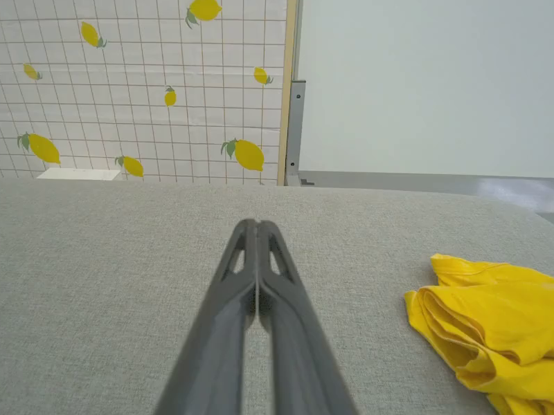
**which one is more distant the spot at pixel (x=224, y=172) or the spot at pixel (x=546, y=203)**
The spot at pixel (x=546, y=203).

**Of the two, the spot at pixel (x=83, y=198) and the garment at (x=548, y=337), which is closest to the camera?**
The garment at (x=548, y=337).

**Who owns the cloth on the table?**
Can't tell from the photo.

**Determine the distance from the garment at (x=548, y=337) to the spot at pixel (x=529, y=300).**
5.7 centimetres.

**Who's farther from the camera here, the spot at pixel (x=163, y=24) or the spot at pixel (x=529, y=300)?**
The spot at pixel (x=163, y=24).

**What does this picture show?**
A dark gripper reaches over a grey surface with a crumpled yellow cloth on the right, in front of a lemon-patterned grid backdrop and a plain white panel.

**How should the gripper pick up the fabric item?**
Pinch a raised fold and lift gently.

